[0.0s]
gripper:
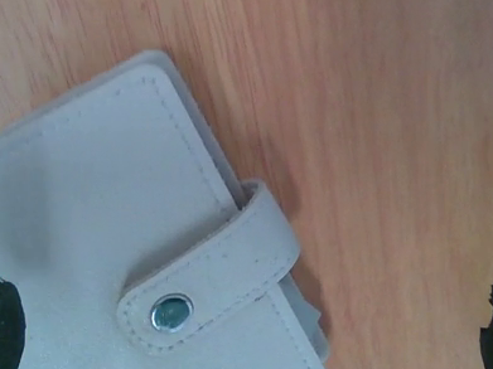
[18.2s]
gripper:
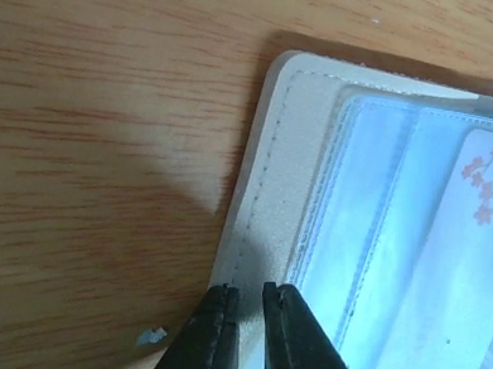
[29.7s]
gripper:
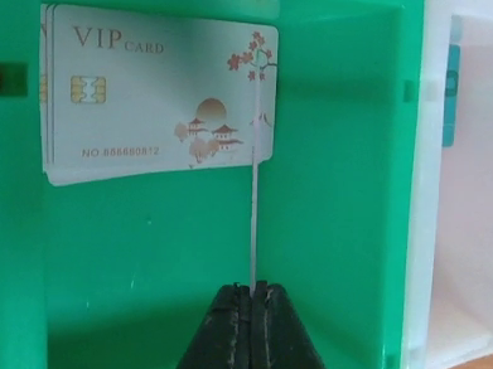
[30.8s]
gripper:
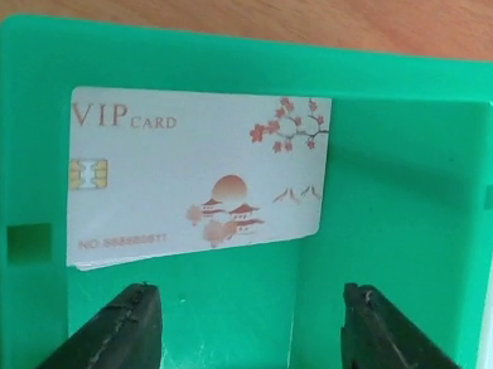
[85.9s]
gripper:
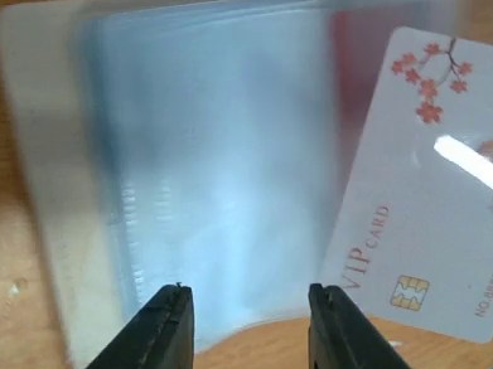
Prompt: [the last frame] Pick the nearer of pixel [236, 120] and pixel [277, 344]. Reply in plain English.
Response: Comparing pixel [236, 120] with pixel [277, 344], the nearer to the camera is pixel [236, 120].

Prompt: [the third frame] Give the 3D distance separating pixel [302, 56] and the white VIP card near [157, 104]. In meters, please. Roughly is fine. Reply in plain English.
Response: The real-world distance between pixel [302, 56] and the white VIP card near [157, 104] is approximately 0.06m.

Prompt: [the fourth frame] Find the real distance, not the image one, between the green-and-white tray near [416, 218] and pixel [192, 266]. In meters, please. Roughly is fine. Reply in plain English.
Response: The distance separating the green-and-white tray near [416, 218] and pixel [192, 266] is roughly 0.08m.

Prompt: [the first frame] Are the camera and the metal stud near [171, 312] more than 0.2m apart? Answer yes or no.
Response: no

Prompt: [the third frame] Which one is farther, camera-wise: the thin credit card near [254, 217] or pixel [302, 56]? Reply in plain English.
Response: Depth comparison of the thin credit card near [254, 217] and pixel [302, 56]: the farther is the thin credit card near [254, 217].

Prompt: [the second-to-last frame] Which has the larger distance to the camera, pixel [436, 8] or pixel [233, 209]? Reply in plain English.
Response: Comparing pixel [436, 8] with pixel [233, 209], the object at greater depth is pixel [436, 8].

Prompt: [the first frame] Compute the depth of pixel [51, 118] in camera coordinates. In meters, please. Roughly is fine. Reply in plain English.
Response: Pixel [51, 118] appears at a camera distance of 0.10m.

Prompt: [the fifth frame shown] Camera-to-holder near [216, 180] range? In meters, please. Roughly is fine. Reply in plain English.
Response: The distance from the camera to the holder near [216, 180] is 0.13m.

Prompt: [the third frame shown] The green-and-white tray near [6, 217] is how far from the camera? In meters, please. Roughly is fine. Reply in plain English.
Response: The green-and-white tray near [6, 217] has a depth from the camera of 0.10m.

